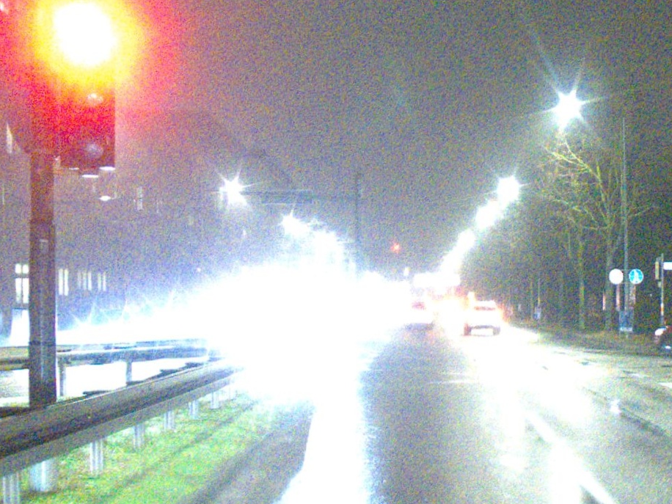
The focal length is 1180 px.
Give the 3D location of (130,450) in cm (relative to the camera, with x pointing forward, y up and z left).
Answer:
(1084, -171, 184)

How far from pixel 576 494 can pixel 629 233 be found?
4355cm

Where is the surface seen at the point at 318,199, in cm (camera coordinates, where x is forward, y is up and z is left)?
(4594, 189, 66)

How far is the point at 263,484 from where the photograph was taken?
10.5m

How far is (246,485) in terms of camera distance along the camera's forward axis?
34.2 feet

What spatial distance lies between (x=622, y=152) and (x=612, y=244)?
4.46 m

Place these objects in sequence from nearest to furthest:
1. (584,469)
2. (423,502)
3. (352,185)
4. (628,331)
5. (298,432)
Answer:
(423,502) < (584,469) < (298,432) < (352,185) < (628,331)

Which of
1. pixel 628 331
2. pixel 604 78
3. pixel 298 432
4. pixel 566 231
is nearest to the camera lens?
pixel 298 432

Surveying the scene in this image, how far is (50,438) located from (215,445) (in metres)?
4.31

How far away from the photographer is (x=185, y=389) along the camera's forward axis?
11.2 meters

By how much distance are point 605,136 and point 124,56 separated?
160 ft

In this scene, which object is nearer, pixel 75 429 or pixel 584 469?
pixel 75 429

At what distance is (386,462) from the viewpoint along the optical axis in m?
11.9

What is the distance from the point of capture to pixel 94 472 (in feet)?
31.6

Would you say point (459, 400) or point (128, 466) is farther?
point (459, 400)

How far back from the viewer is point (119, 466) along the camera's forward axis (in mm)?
9834

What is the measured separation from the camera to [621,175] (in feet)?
184

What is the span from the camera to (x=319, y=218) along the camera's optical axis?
4224 centimetres

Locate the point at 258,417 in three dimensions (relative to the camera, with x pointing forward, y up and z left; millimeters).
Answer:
(14363, -1893, 929)

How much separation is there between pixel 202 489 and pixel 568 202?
49.0 m

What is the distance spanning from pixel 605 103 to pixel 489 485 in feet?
162

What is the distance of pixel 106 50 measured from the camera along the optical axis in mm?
8905

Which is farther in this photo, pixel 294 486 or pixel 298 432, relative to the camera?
pixel 298 432
